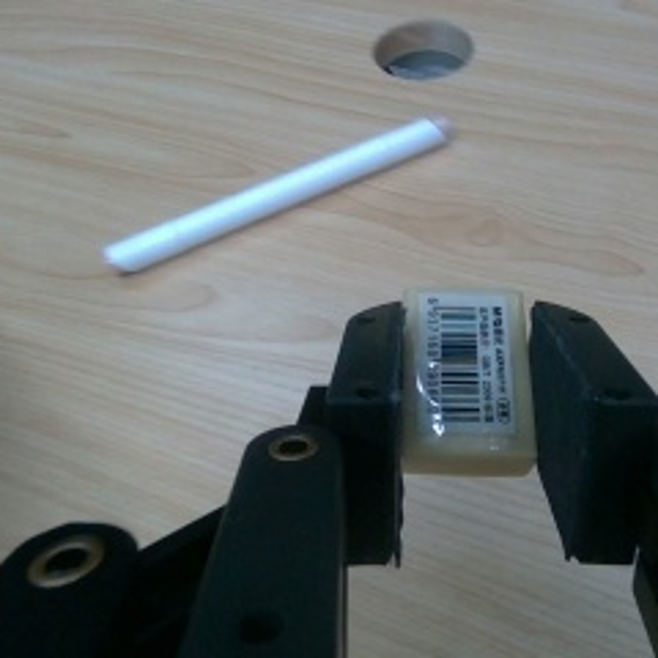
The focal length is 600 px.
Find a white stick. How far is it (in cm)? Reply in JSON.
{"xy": [355, 163], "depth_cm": 24.1}
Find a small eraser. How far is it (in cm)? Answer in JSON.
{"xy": [467, 409], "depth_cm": 9.2}
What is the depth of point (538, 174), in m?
0.244
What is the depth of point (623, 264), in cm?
21.7
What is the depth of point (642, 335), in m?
0.201
